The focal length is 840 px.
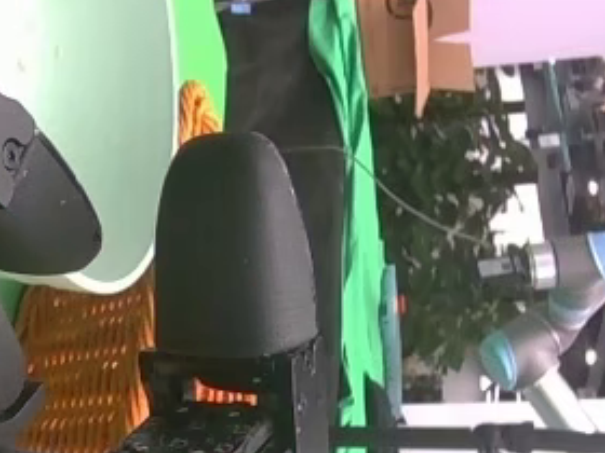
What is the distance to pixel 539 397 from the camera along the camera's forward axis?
1.631 meters

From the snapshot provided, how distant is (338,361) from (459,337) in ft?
10.702

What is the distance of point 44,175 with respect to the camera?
0.139m

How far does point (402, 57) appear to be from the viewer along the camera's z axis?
2375 millimetres

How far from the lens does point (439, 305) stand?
4.173 meters

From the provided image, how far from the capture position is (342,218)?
1.101 meters

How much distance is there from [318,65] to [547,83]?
4453 millimetres

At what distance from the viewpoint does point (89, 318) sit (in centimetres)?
37.1

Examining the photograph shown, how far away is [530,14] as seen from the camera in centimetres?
266.7

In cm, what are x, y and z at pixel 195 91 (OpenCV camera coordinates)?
(-5.6, -6.9, 43.8)

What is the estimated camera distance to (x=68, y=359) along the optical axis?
35.9 cm

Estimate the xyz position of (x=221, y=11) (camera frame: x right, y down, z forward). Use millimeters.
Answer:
(-124, -319, 1293)

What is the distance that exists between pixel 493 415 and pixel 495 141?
252.0 cm

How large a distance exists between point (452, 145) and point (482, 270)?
9.639 feet

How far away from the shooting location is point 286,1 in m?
1.336

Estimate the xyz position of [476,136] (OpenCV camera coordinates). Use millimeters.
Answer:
(819, -417, 4232)
